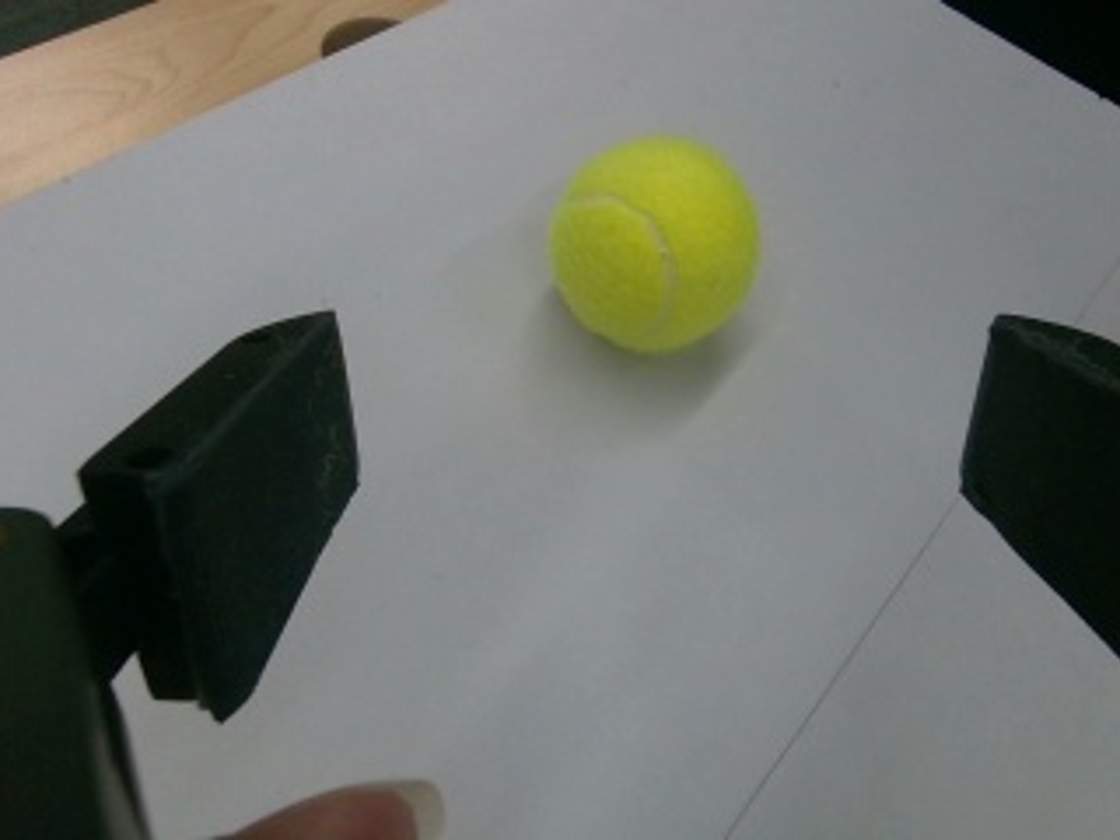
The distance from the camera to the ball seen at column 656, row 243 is 21.6 centimeters.
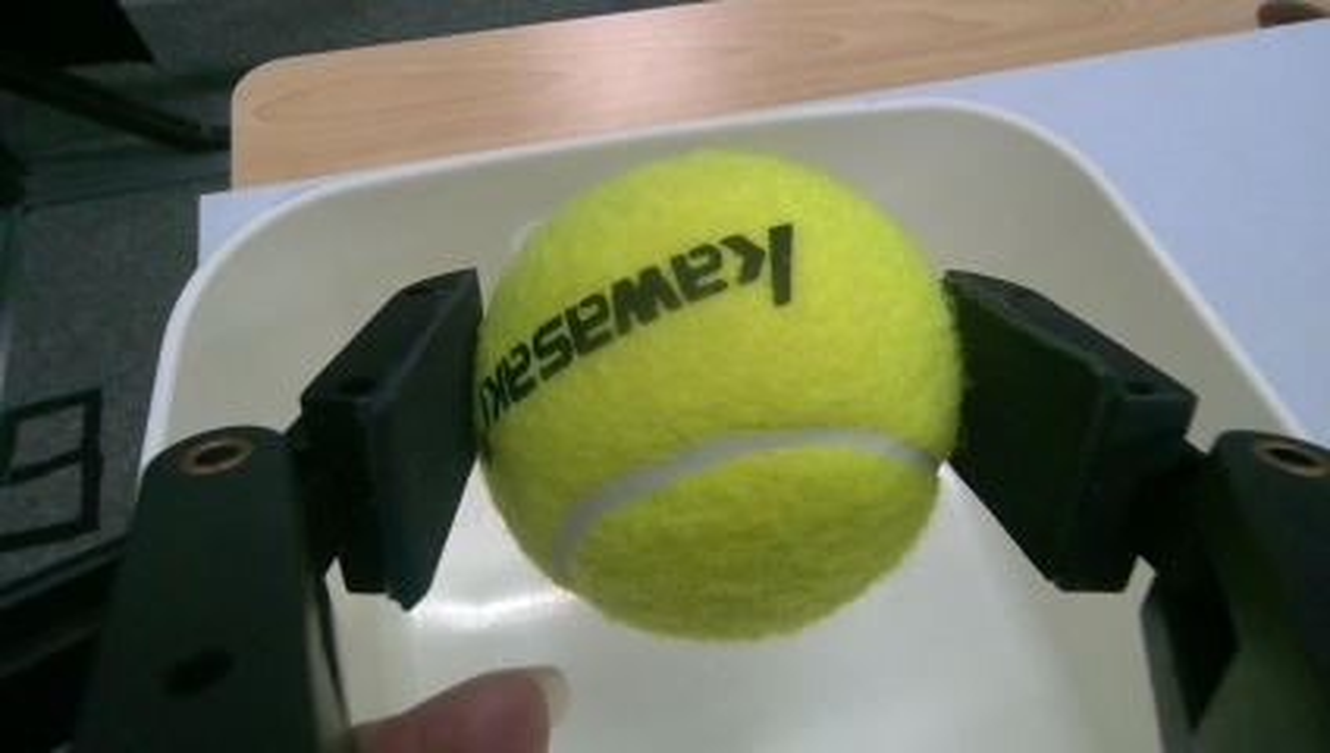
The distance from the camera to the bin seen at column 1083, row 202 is 15.7 centimeters.
